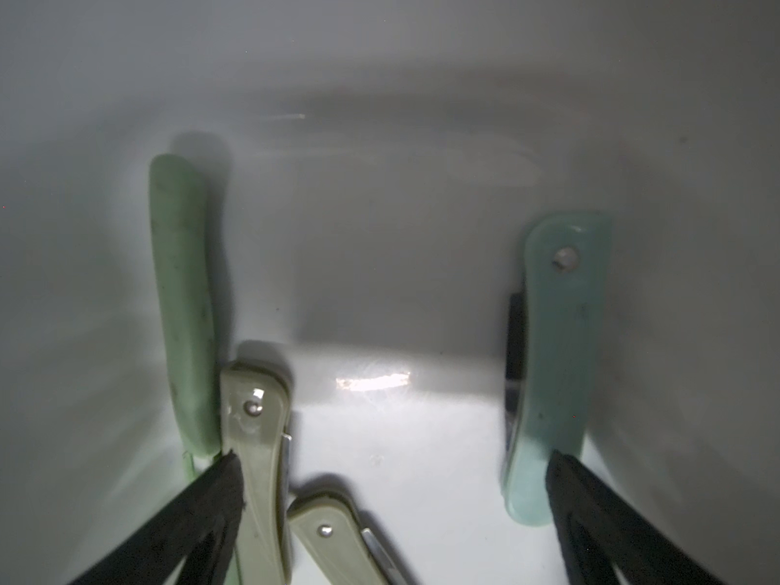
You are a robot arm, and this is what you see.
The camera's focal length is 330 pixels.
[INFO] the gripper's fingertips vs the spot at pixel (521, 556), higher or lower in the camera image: higher
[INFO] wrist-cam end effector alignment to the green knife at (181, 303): left: 6.5 cm, then up: 4.1 cm
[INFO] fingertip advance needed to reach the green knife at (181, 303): 2.1 cm
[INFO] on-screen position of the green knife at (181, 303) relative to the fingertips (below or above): above
